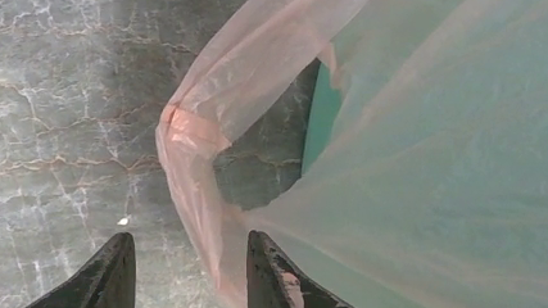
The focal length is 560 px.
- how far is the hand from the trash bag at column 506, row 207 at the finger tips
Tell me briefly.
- Around 7.7 in to the trash bag.
